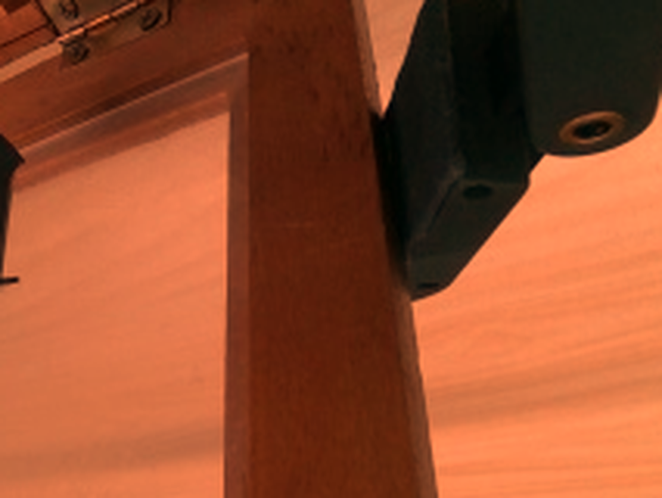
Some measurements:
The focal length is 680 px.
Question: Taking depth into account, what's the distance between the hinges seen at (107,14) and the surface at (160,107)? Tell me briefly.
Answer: approx 0.9 inches

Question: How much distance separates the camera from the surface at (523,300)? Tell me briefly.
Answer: 8.3 inches.

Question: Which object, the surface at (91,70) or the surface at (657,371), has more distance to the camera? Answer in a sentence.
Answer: The surface at (657,371) is the more distant one.

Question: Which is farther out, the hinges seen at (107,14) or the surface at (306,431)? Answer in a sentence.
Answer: The hinges seen at (107,14), it's more distant.

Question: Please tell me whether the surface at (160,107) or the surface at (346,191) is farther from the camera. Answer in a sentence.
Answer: The surface at (160,107) is further away.

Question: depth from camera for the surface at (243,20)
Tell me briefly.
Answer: 3.8 inches or so.

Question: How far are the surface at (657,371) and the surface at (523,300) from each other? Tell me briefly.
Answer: Best guess: 2.0 inches.

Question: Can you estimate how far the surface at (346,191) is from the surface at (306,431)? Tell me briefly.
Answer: Just about 1.1 inches.

